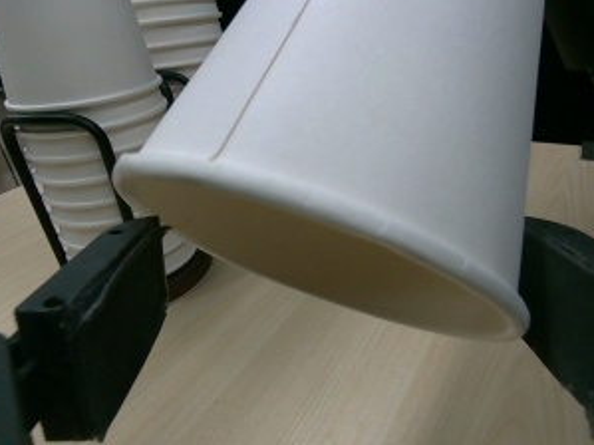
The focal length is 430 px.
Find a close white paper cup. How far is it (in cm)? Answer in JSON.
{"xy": [342, 177], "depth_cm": 6.2}
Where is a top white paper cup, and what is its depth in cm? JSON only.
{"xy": [70, 50], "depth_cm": 21.8}
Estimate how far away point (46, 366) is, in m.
0.066
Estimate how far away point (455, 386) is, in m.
0.206
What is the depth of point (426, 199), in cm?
6.4
